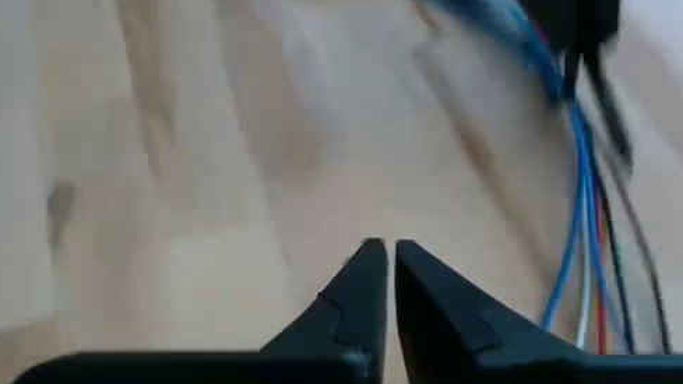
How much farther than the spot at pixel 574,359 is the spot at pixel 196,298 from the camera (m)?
0.135
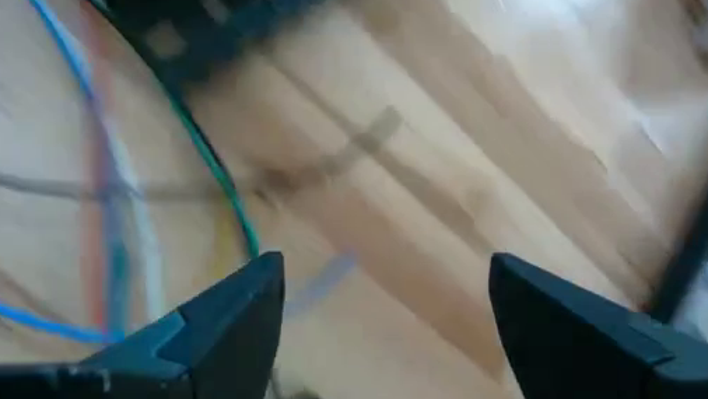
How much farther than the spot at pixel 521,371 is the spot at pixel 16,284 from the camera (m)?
0.070
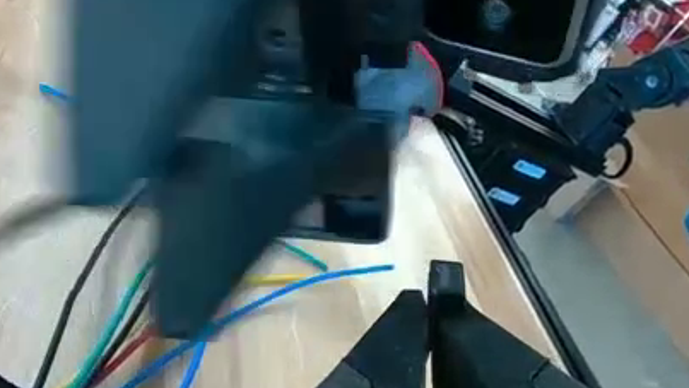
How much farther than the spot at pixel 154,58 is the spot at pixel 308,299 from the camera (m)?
0.164
